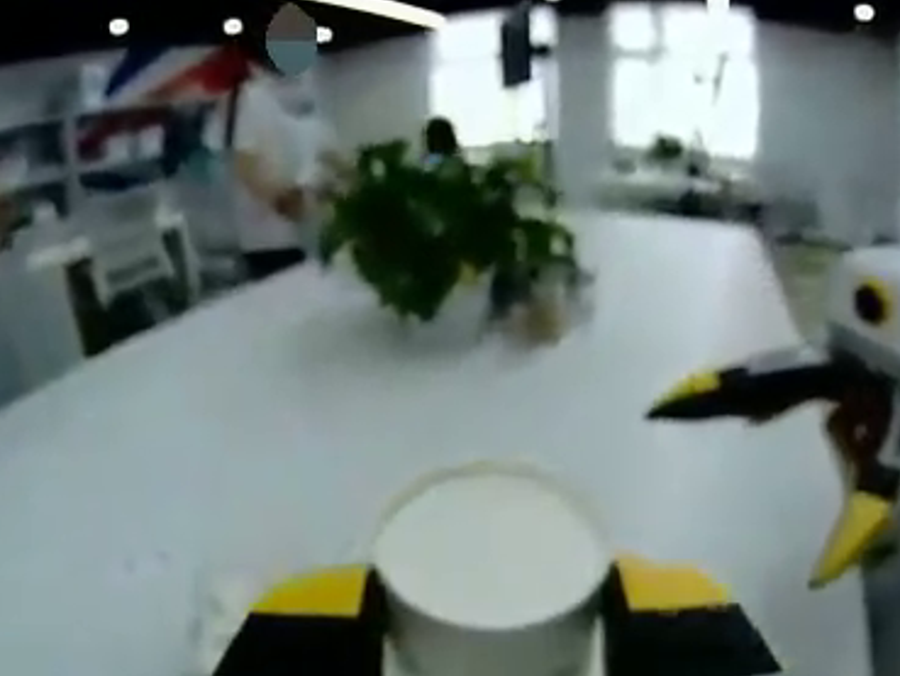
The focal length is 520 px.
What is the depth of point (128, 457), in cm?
53.4
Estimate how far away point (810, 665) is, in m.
0.267
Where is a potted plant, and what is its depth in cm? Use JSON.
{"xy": [450, 233], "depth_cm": 69.0}
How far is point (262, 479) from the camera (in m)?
0.509
